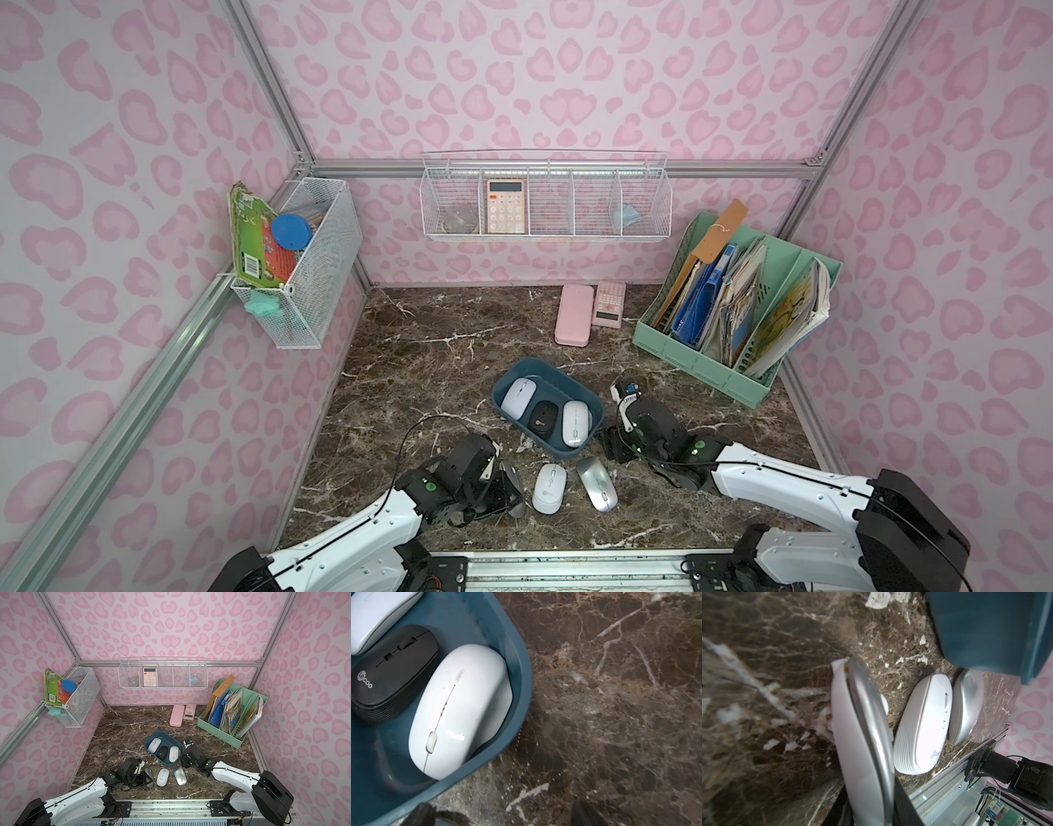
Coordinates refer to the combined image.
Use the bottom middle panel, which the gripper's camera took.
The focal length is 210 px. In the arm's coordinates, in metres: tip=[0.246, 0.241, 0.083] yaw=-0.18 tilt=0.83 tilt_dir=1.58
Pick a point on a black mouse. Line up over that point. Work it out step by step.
Black mouse: pixel (394, 674)
Spot straight below the gripper: (519, 799)
Gap right in the picture ~ -0.101 m
Gap up in the picture ~ 0.092 m
Picture right, in the arm's axes = (cos(yaw), sin(yaw)) = (cos(-0.18), sin(-0.18)) = (0.984, -0.179)
Picture up, in the arm's axes = (-sin(yaw), cos(yaw)) = (0.179, 0.984)
Move = gap right * picture right + gap up * picture up = -0.101 * (0.984, -0.179) + 0.092 * (0.179, 0.984) = (-0.083, 0.109) m
New position = tip + move = (0.246, 0.241) + (-0.083, 0.109) = (0.163, 0.350) m
Distance to move = sqrt((-0.083)**2 + 0.109**2) = 0.137 m
Lined up before moving (within 0.02 m)? 0.137 >= 0.02, so no
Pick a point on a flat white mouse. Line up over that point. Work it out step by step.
Flat white mouse: pixel (380, 606)
Spot straight below the gripper: (519, 799)
Gap right in the picture ~ -0.133 m
Gap up in the picture ~ 0.165 m
Picture right, in the arm's axes = (cos(yaw), sin(yaw)) = (cos(-0.18), sin(-0.18)) = (0.984, -0.179)
Picture up, in the arm's axes = (-sin(yaw), cos(yaw)) = (0.179, 0.984)
Move = gap right * picture right + gap up * picture up = -0.133 * (0.984, -0.179) + 0.165 * (0.179, 0.984) = (-0.101, 0.186) m
New position = tip + move = (0.246, 0.241) + (-0.101, 0.186) = (0.145, 0.427) m
Distance to move = sqrt((-0.101)**2 + 0.186**2) = 0.212 m
Lined up before moving (within 0.02 m)? 0.212 >= 0.02, so no
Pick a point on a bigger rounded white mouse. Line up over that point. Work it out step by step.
Bigger rounded white mouse: pixel (458, 709)
Spot straight below the gripper: (519, 799)
Gap right in the picture ~ -0.040 m
Gap up in the picture ~ 0.060 m
Picture right, in the arm's axes = (cos(yaw), sin(yaw)) = (cos(-0.18), sin(-0.18)) = (0.984, -0.179)
Picture up, in the arm's axes = (-sin(yaw), cos(yaw)) = (0.179, 0.984)
Move = gap right * picture right + gap up * picture up = -0.040 * (0.984, -0.179) + 0.060 * (0.179, 0.984) = (-0.029, 0.066) m
New position = tip + move = (0.246, 0.241) + (-0.029, 0.066) = (0.217, 0.307) m
Distance to move = sqrt((-0.029)**2 + 0.066**2) = 0.072 m
Lined up before moving (within 0.02 m)? 0.072 >= 0.02, so no
